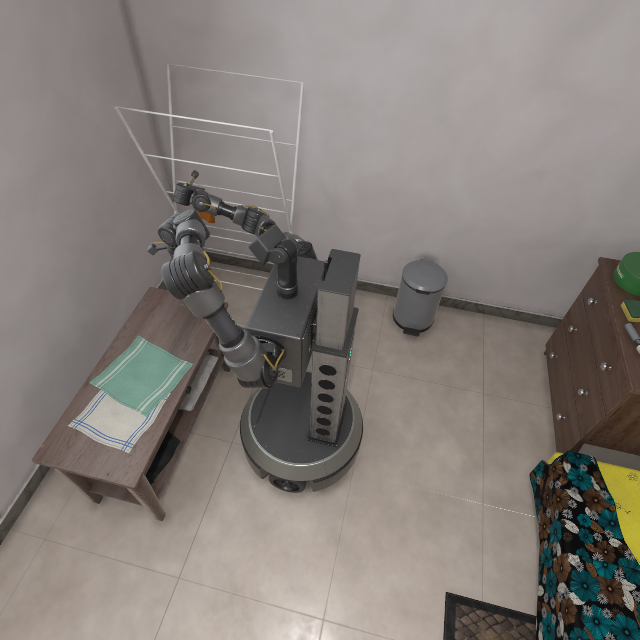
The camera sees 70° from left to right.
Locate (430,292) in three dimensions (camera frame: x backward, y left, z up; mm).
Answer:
(-2445, -592, 147)

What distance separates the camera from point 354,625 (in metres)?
1.751

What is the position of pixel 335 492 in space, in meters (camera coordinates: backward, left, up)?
(-2.079, -0.071, -0.786)

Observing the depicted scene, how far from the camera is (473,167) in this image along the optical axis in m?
2.159

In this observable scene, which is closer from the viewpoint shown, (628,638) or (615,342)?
(628,638)

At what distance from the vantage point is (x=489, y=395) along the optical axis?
8.014ft

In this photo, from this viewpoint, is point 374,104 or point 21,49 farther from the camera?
point 374,104

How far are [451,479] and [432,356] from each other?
71.0 cm

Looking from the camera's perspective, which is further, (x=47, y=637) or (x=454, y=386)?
(x=454, y=386)

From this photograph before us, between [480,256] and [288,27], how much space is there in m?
1.478

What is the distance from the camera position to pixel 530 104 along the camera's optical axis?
190.1 centimetres

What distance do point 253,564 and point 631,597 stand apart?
1.351 metres

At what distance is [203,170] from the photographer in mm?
2535

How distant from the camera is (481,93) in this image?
75.36 inches

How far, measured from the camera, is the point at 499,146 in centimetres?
205.9

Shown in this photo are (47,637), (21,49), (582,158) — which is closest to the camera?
(21,49)

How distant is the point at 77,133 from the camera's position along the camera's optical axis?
6.134ft

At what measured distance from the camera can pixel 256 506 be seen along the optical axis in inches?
79.81

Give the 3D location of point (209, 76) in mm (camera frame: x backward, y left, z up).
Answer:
(-2133, 517, 1139)

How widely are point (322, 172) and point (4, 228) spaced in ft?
4.687

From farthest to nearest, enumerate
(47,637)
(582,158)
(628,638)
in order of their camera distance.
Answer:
1. (582,158)
2. (47,637)
3. (628,638)

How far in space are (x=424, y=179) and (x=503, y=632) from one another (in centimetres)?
197.2

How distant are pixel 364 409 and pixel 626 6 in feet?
6.341
